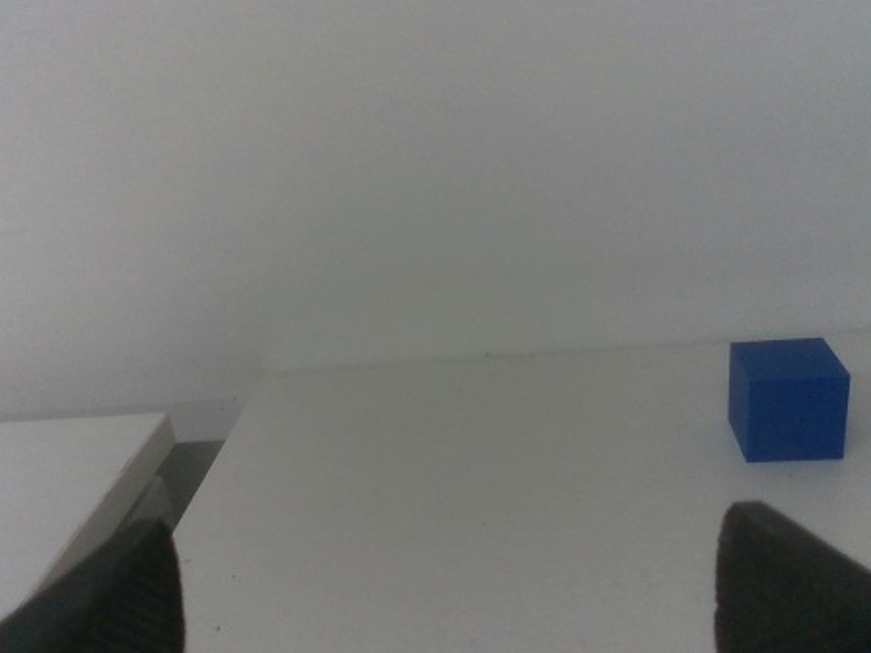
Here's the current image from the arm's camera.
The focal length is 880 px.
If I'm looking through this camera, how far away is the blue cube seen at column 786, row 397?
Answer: 46.6cm
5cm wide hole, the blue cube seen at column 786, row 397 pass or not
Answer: nope
